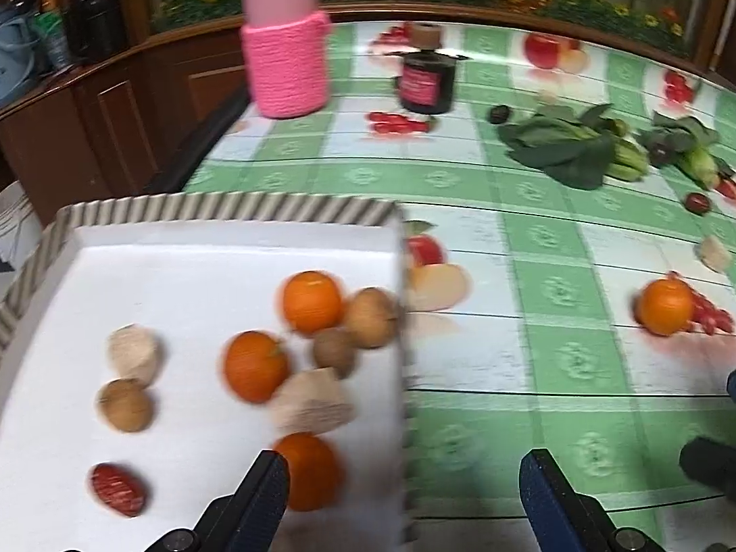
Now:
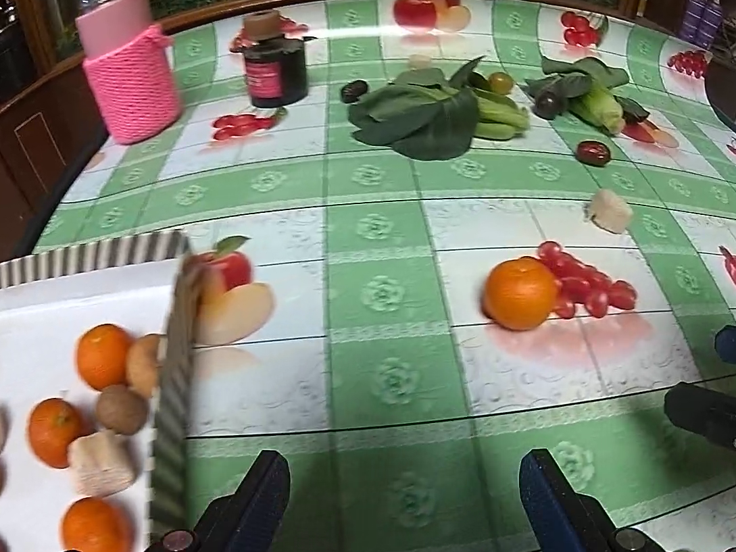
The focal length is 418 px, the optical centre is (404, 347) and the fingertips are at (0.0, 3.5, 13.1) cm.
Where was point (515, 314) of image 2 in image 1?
[666, 320]
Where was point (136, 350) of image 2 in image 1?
[362, 299]
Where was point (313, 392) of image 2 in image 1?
[514, 362]
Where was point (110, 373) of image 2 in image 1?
[327, 317]
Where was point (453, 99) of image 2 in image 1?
[597, 140]
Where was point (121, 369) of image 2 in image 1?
[338, 316]
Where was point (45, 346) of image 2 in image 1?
[216, 285]
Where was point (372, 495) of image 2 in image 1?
[566, 448]
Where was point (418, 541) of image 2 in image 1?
[601, 487]
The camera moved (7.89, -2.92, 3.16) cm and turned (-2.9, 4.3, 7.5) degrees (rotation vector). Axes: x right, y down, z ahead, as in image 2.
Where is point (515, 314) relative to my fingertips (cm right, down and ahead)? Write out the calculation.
In image 1: (666, 320)
Lens distortion: too large to triangulate
Estimated depth ≈ 17.9 cm
Right of the camera ≈ 4.9 cm
Down from the camera ≈ -1.5 cm
From the fingertips = (right, down, depth) - fingertips = (4.9, -1.5, 17.9) - (0.0, 3.5, 13.1) = (4.9, -5.0, 4.8) cm
Would the fingertips close on that exact spot? no
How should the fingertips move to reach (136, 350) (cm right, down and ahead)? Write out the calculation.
In image 1: (362, 299)
Lens distortion: too large to triangulate
Estimated depth ≈ 15.2 cm
Right of the camera ≈ -11.4 cm
Down from the camera ≈ 0.1 cm
From the fingertips = (right, down, depth) - fingertips = (-11.4, 0.1, 15.2) - (0.0, 3.5, 13.1) = (-11.4, -3.4, 2.1) cm
Would the fingertips close on that exact spot? no
